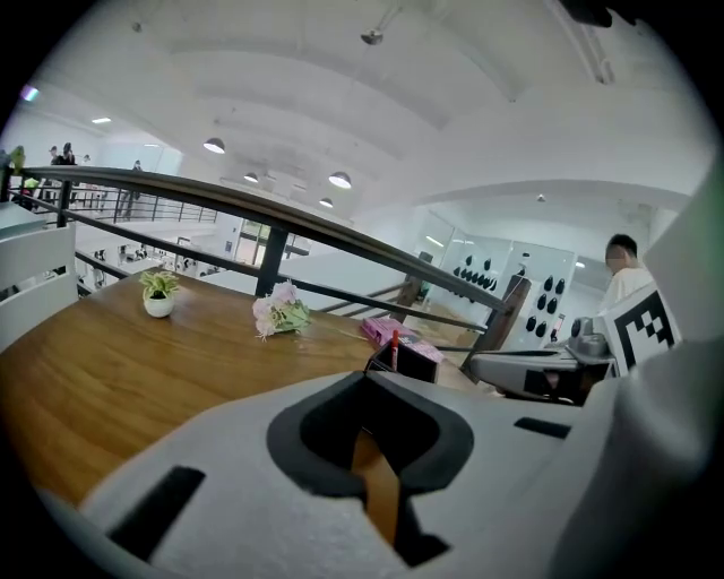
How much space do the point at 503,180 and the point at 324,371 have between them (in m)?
2.23

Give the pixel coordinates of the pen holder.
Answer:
(404,355)

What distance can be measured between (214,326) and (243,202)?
1.208ft

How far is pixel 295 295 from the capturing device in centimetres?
37.4

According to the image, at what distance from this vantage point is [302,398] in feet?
0.23

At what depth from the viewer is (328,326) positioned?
0.48m

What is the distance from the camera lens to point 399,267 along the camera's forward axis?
0.67 meters

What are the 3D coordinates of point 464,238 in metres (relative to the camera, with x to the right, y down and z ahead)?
(2.593, -1.227, 3.801)

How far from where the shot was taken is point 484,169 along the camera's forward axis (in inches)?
59.10

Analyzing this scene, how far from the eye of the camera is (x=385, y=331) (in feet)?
1.66

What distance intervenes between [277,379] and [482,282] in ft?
13.17

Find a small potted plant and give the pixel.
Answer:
[157,294]

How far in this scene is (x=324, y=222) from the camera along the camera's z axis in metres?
0.52

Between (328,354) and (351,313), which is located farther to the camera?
(351,313)

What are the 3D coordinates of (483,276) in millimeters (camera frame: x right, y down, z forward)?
(2628, -224, 3186)

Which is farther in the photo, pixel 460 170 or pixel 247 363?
pixel 460 170

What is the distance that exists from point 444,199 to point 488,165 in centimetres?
90.3

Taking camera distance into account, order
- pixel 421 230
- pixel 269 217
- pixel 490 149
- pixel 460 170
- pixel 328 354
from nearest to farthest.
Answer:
pixel 328 354
pixel 269 217
pixel 490 149
pixel 460 170
pixel 421 230

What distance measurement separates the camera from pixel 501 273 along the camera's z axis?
282.4 centimetres
